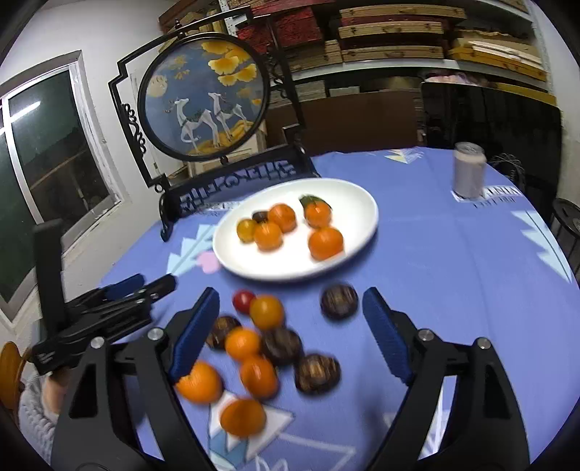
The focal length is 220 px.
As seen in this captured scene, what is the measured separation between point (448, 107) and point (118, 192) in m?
1.88

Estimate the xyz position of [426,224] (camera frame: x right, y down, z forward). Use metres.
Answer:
(0.205, -0.008, 0.290)

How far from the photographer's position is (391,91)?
2.784 ft

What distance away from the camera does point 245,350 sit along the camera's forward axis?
18.2cm

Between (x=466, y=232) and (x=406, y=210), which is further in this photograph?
(x=406, y=210)

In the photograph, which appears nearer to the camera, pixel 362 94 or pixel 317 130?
pixel 362 94

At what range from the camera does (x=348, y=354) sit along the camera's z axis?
0.585ft

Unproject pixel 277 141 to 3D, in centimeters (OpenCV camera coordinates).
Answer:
(-7.3, -50.3, 119.5)

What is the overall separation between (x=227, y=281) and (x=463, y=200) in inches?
16.43

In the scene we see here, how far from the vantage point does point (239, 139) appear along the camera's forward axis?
460 millimetres

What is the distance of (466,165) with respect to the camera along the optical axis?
275 millimetres

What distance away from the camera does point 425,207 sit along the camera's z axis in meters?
0.32

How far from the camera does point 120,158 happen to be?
102.0 centimetres

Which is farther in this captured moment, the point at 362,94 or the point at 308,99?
the point at 308,99

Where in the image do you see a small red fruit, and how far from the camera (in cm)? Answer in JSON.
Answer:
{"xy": [243, 300], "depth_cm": 23.8}

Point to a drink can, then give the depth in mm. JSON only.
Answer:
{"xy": [468, 169], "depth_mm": 275}

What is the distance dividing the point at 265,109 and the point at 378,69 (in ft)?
2.91

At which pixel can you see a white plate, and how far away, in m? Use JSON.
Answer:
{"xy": [348, 203], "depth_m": 0.365}

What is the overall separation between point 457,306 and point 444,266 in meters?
0.06

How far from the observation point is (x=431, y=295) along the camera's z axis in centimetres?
19.8
